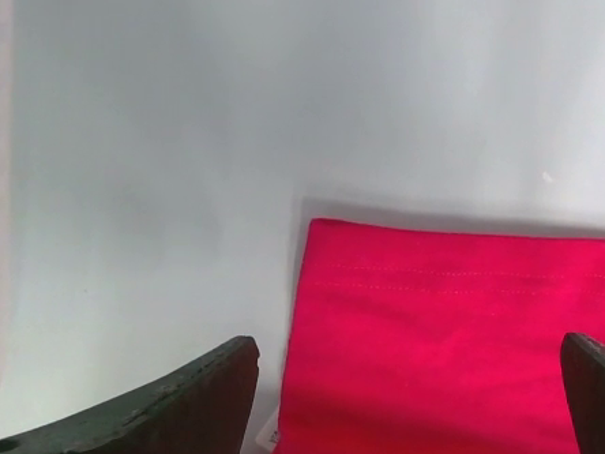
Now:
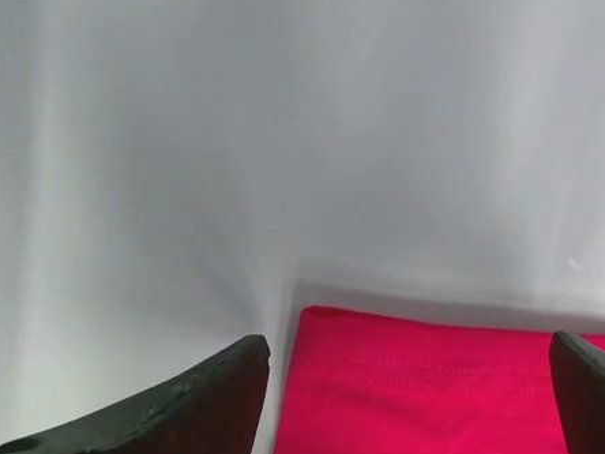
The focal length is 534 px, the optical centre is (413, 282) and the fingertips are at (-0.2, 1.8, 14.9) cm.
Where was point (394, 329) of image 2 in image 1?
[390, 238]
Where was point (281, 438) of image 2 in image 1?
[293, 345]
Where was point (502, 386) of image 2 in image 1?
[486, 288]
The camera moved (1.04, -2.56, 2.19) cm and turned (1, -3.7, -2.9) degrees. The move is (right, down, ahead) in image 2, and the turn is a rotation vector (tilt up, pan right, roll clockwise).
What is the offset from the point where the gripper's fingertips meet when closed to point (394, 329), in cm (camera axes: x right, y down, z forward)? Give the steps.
Match in image 1: (390, 238)
Lens distortion: small
Without the rotation = (390, 238) rotated by (-1, 3.7, 2.9) degrees = (427, 247)
Shift in y = 247 - 329 = -82 px
Pixels from centre = 247 - 282 = -35 px
Depth = (focal length · move down - pixels from centre · move ahead) / shift = (534 · (-2.56) - (-35) · 2.19) / (-82) = (-1367.04 - (-76.65)) / (-82) = -1290.39 / (-82) = 15.7 cm
Right of the camera = (x - centre x) · depth / focal length = (394 - 413) · 15.7 / 534 = -0.6 cm
Down from the camera = (y - centre y) · depth / focal length = (329 - 282) · 15.7 / 534 = 1.4 cm
From the fingertips = (right, down, depth) - fingertips = (-0.6, 1.4, 15.7) - (-0.2, 1.8, 14.9) = (-0.4, -0.4, 0.8) cm
If I closed now, would that point be between the fingertips? maybe
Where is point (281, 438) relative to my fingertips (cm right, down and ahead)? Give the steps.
Match in image 1: (293, 345)
Lens distortion: small
Without the rotation = (293, 345) rotated by (-1, 3.7, 2.9) degrees = (325, 348)
Shift in y = 348 - 438 = -90 px
Pixels from centre = 348 - 282 = 66 px
Depth = (focal length · move down - pixels from centre · move ahead) / shift = (534 · (-2.56) - 66 · 2.19) / (-90) = (-1367.04 - 144.54) / (-90) = -1511.58 / (-90) = 16.8 cm
Right of the camera = (x - centre x) · depth / focal length = (281 - 413) · 16.8 / 534 = -4.2 cm
Down from the camera = (y - centre y) · depth / focal length = (438 - 282) · 16.8 / 534 = 4.9 cm
From the fingertips = (right, down, depth) - fingertips = (-4.2, 4.9, 16.8) - (-0.2, 1.8, 14.9) = (-4.0, 3.1, 1.9) cm
If I closed now, would that point be between the fingertips? no
